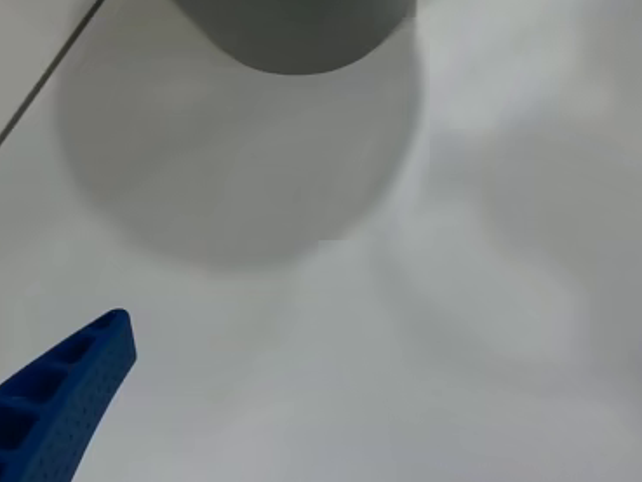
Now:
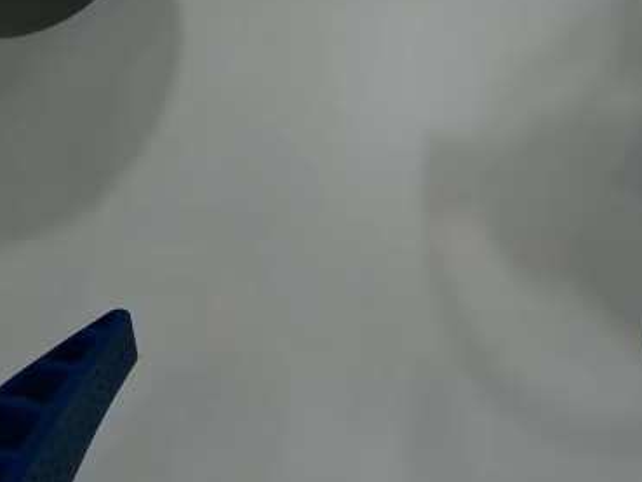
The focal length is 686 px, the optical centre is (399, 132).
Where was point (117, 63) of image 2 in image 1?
[348, 138]
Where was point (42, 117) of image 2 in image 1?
[265, 160]
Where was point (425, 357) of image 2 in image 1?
out of view
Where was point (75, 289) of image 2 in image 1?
[253, 335]
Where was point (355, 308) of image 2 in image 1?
[493, 448]
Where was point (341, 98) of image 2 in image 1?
[538, 257]
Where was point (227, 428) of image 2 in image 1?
out of view
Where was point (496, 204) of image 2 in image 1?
[637, 405]
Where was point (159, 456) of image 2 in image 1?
out of view
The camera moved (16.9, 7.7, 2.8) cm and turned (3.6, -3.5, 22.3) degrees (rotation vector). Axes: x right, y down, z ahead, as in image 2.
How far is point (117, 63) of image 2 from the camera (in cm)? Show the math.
Same point in image 1: (348, 138)
Lens distortion: small
Without the rotation = (348, 138) rotated by (-3.6, 3.5, -22.3) degrees = (403, 191)
Disparity in x = 403 − 117 = 286 px
Pixels from centre = 403 − 399 = 4 px
Depth = (focal length × move right − pixels from centre × move ahead) ÷ disparity = (686 × 16.9 − 4 × 2.8) ÷ 286 = (11593.4 − 11.2) ÷ 286 = 11582.2 ÷ 286 = 40.5 cm
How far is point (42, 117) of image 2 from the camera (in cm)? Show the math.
Same point in image 1: (265, 160)
Lens distortion: small
Without the rotation = (265, 160) rotated by (-3.6, 3.5, -22.3) degrees = (335, 243)
Disparity in x = 335 − 42 = 293 px
Pixels from centre = 335 − 399 = -64 px
Depth = (focal length × move right − pixels from centre × move ahead) ÷ disparity = (686 × 16.9 − (-64) × 2.8) ÷ 293 = (11593.4 − (-179.2)) ÷ 293 = 11772.6 ÷ 293 = 40.2 cm
